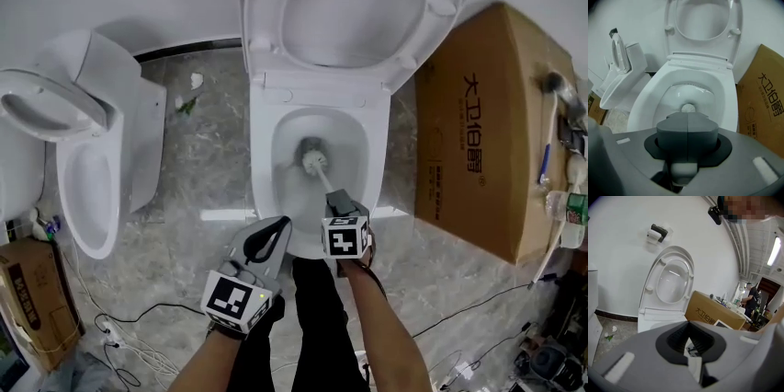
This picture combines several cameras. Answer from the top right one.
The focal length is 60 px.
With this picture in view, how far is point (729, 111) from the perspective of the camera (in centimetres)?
13.6

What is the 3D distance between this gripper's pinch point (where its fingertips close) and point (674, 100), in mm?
251

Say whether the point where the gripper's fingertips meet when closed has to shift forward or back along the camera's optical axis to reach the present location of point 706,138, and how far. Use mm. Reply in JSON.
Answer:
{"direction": "back", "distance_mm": 57}

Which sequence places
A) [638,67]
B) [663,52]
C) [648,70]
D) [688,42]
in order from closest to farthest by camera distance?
[688,42] < [638,67] < [663,52] < [648,70]

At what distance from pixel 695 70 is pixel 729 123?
252mm

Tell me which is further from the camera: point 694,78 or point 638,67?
point 638,67

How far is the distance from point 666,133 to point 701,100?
1.098 feet

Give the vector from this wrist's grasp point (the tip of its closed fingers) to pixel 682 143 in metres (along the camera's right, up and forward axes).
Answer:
(-0.003, 0.002, -0.056)

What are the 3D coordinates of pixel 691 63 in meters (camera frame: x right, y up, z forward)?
(0.028, 0.171, 0.257)

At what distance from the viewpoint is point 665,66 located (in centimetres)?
28.5

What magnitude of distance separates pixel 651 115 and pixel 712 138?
223 millimetres

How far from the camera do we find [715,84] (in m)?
0.23

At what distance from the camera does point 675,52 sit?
27.6cm

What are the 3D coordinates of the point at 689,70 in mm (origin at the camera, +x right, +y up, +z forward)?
(15, 136, 270)

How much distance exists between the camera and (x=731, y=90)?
0.17m

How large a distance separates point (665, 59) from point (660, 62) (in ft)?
0.34

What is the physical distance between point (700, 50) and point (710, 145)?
1.122ft

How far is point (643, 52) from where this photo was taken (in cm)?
57.2

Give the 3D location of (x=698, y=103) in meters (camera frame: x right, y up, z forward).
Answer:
(0.087, -0.041, 0.385)

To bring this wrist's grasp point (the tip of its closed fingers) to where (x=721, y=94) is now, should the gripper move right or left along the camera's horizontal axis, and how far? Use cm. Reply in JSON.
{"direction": "right", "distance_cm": 13.2}

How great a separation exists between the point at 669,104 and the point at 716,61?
1.090ft

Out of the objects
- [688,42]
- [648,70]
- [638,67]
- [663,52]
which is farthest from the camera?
[648,70]

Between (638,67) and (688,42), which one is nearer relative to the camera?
(688,42)

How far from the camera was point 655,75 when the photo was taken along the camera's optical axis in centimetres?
25.1

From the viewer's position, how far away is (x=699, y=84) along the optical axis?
0.32 meters

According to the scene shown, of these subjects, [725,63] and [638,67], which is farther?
[638,67]

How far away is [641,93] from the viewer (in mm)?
196
